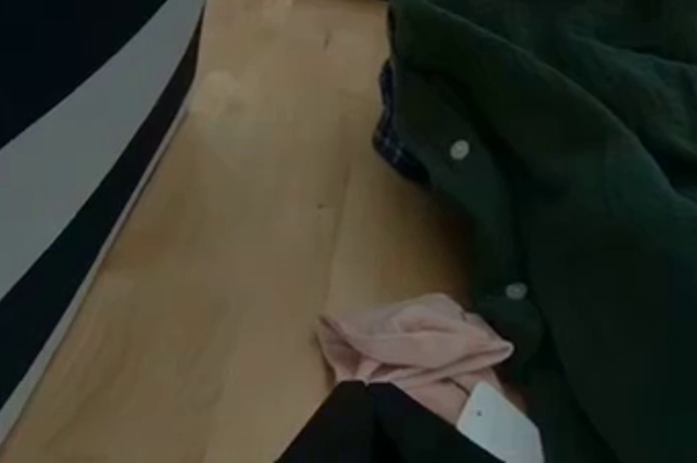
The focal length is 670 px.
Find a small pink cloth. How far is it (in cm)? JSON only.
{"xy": [417, 345], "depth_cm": 32.4}
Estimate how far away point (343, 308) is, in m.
0.375
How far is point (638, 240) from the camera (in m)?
0.289
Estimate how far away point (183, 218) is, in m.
0.410
